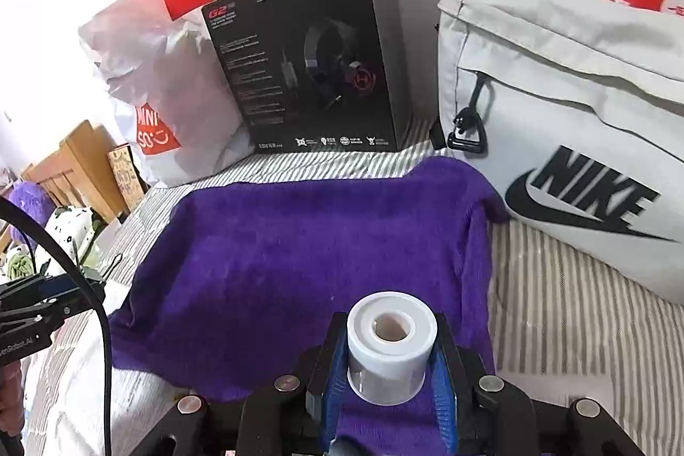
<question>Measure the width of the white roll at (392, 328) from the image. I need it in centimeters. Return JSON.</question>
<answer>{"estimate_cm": 2.5}</answer>
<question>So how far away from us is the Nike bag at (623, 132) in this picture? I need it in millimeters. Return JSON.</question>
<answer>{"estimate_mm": 167}</answer>
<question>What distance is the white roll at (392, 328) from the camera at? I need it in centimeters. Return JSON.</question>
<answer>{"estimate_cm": 10.6}</answer>
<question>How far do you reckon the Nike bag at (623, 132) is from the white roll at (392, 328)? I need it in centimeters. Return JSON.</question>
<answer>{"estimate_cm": 19.6}</answer>
